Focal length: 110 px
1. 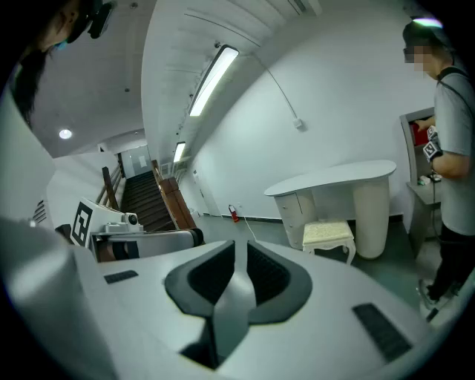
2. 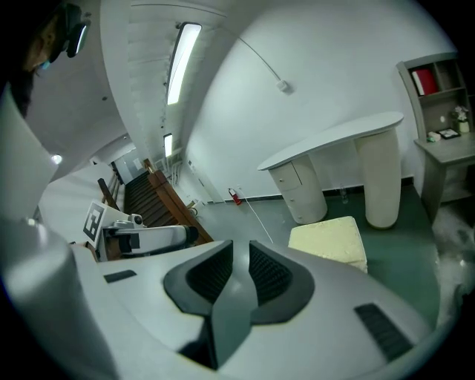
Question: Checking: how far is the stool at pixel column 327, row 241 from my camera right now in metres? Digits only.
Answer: 0.409

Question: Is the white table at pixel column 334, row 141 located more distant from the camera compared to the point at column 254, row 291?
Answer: No

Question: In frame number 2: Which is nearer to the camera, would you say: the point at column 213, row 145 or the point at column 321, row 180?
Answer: point at column 321, row 180

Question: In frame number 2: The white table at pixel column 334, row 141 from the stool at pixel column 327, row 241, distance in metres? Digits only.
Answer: 0.528

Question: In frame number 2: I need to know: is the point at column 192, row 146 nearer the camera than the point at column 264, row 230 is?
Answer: No

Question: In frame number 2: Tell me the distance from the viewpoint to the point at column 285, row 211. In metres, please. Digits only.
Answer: 1.490

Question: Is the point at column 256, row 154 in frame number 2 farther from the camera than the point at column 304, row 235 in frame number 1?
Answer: Yes

